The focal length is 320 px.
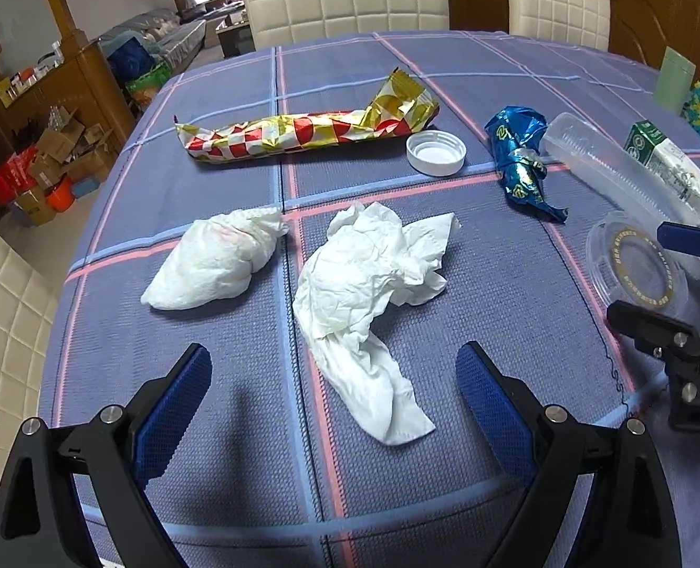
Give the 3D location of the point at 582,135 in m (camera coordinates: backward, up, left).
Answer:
(-0.204, 0.122, -0.203)

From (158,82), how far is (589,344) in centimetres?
269.7

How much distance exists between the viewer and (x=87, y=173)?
1499 mm

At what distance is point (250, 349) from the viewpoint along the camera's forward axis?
14.2cm

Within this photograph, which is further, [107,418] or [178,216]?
[178,216]

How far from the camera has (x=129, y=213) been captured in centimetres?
20.4

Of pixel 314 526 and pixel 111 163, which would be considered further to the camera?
pixel 111 163

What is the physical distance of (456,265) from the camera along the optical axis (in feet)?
0.52

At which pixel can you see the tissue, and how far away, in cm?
(368, 288), 12.3 cm

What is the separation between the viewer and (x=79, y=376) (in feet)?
0.44

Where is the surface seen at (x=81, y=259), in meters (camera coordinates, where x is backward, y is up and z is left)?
(-0.185, 0.015, 0.204)

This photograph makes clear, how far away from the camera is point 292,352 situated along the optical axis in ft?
0.46

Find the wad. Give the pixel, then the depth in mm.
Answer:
[216, 259], 140 mm

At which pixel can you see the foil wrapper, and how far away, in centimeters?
(303,134), 19.5 centimeters

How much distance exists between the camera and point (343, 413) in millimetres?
124

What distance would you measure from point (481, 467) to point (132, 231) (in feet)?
0.82

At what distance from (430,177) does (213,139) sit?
0.15 m

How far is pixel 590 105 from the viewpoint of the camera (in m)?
0.26

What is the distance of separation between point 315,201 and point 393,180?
0.05 meters

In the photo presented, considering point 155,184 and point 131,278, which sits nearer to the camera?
point 131,278
